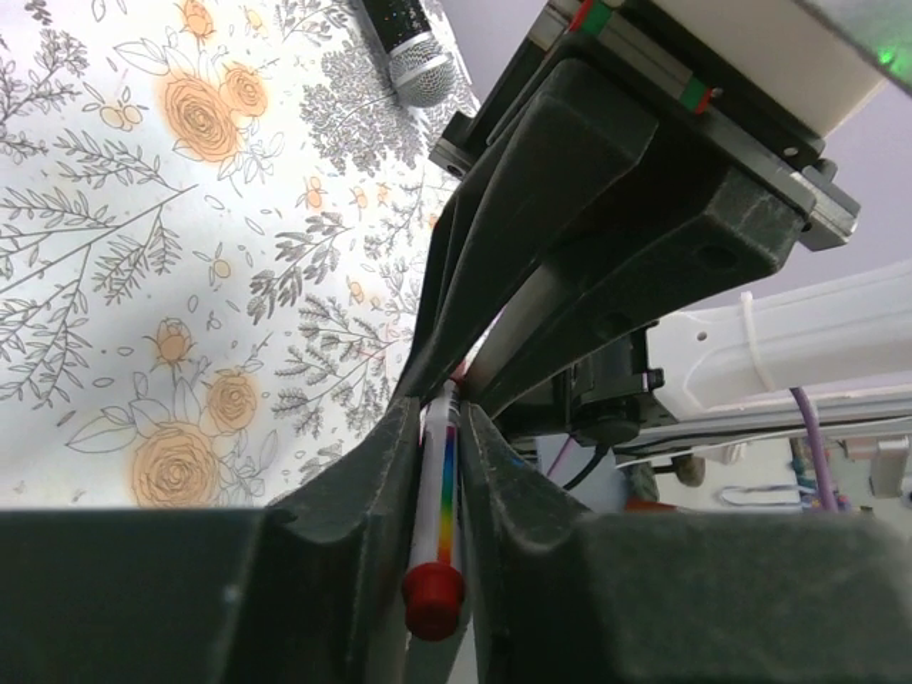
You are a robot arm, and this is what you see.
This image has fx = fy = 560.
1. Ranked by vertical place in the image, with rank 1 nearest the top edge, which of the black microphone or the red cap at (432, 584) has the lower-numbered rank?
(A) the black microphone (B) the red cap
A
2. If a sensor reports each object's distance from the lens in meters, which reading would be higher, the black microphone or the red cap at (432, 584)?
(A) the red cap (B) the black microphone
B
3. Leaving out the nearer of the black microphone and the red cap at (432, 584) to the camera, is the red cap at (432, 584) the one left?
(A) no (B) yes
A
